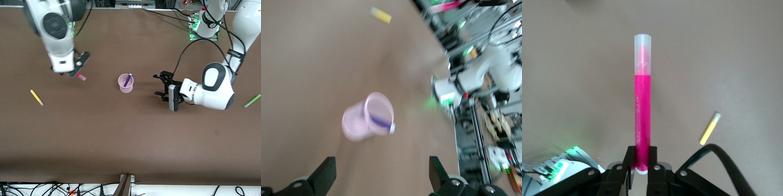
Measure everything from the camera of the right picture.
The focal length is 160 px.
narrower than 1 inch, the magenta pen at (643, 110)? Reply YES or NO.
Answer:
YES.
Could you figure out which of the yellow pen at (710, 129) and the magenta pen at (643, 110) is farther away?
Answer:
The yellow pen.
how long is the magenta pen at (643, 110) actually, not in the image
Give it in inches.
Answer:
About 4.9 inches.
